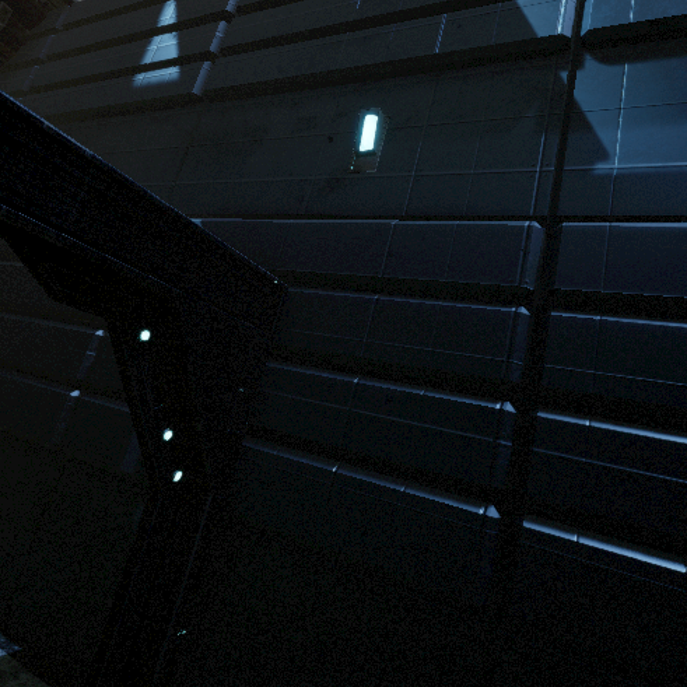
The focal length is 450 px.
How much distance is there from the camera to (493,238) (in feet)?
14.8

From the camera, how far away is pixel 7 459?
7385 millimetres

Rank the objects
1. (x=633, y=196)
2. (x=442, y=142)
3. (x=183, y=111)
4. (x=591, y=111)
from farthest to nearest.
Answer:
(x=183, y=111), (x=442, y=142), (x=591, y=111), (x=633, y=196)

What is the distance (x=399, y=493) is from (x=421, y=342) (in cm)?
147

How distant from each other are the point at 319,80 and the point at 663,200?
498cm

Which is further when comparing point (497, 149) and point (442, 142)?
point (442, 142)

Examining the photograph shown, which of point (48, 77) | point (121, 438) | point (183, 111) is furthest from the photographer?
point (48, 77)

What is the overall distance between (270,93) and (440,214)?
393 cm

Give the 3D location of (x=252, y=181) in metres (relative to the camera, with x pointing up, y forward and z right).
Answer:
(2.46, 6.74, -1.34)

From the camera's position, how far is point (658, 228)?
3.81 metres

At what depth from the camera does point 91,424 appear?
6.45 metres

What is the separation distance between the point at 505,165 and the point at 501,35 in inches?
70.2

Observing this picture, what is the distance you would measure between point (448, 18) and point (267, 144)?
3099mm

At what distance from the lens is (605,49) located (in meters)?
4.71

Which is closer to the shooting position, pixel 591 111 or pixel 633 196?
pixel 633 196

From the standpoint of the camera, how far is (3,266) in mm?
8751

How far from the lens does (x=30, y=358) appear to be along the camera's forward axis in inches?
296

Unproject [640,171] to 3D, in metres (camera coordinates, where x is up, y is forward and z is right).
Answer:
(1.75, 4.20, 3.02)

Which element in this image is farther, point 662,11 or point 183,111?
point 183,111

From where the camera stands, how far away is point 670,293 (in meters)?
3.64

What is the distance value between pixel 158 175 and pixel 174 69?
7.21 feet

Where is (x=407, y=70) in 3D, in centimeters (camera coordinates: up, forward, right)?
(375, 585, 90)

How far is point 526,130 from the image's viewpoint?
4.90 metres
